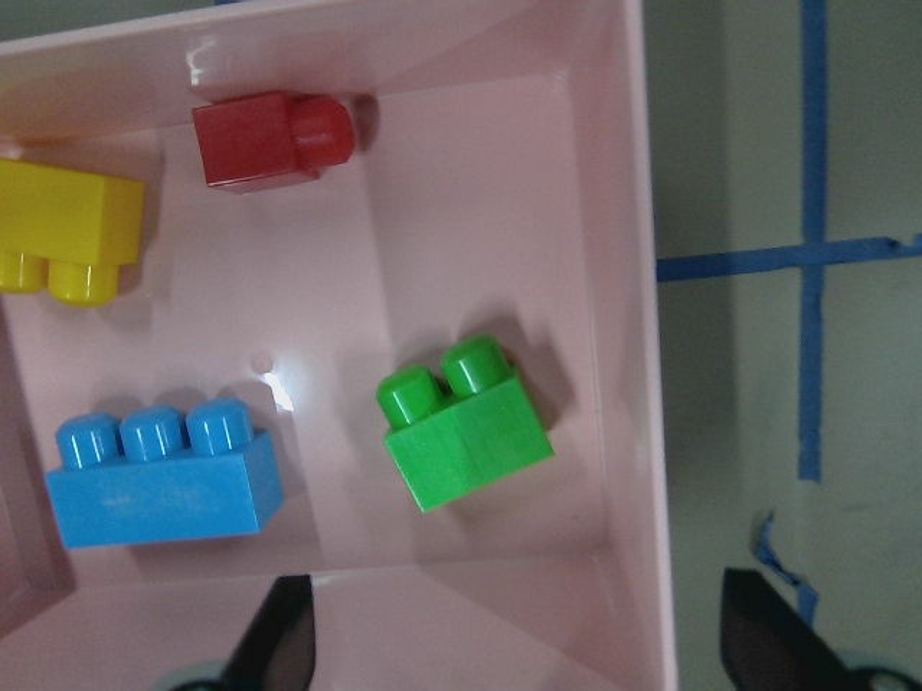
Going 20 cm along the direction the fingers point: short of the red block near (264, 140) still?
nope
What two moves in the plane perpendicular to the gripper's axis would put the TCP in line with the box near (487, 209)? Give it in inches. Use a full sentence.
To line the gripper up with the box near (487, 209) in its own frame, it should move 0.1 in to the left and 4.0 in up.
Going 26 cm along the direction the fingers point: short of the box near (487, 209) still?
nope
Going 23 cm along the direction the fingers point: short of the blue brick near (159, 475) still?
nope
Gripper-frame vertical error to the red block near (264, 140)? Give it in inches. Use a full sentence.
In gripper coordinates, the vertical correction needed to align with the red block near (264, 140) is 4.9 in up.
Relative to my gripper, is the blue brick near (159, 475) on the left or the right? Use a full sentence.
Compared with the jaws, the blue brick near (159, 475) is off to the left.
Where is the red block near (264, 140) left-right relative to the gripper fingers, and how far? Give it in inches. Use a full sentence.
In the left-right direction, the red block near (264, 140) is displaced from the claw by 3.5 in to the left.
